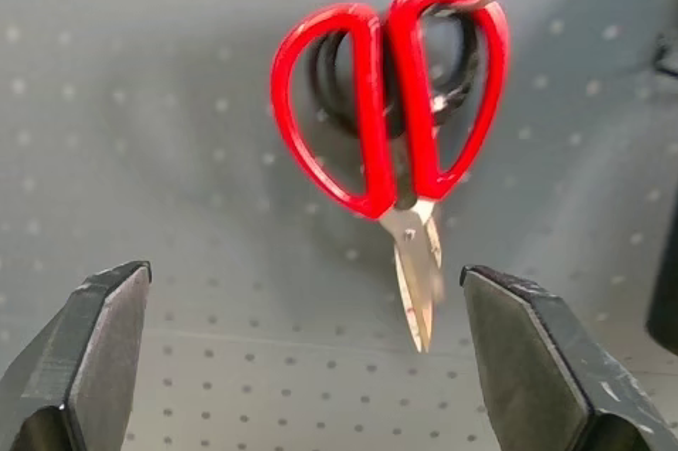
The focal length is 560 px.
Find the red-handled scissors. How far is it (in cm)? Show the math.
Pixel: (413, 227)
Edges: (275, 116), (466, 171)
Size in the image = √((466 - 275)² + (171 - 116)²) = 199 px
Real size ≈ 8.4 cm
Distance = focal length · real size / size in the image = 560 · 8.4 / 199 = 23.6 cm
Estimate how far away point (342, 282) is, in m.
0.30
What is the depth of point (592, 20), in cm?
24.2
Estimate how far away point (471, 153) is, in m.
0.23
